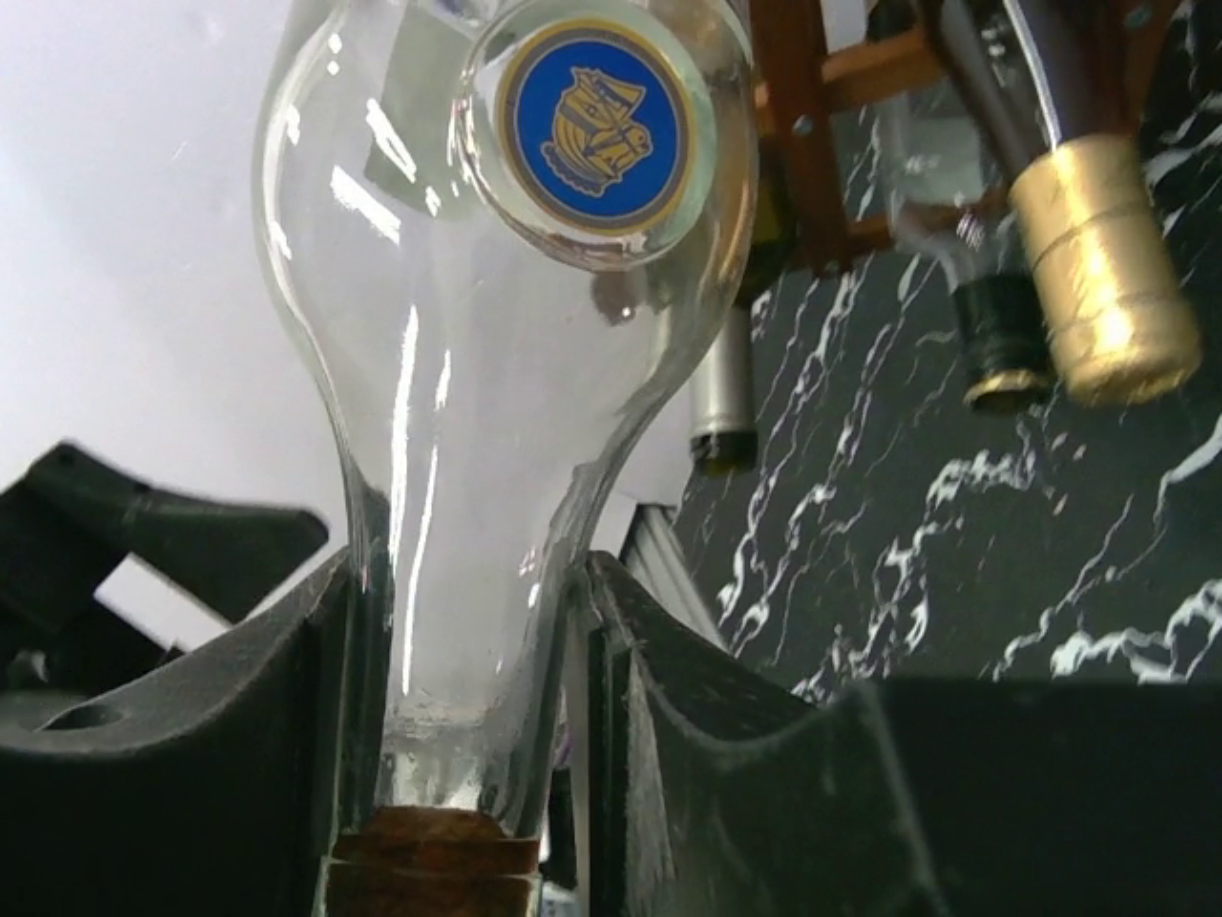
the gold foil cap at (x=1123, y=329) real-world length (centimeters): 7
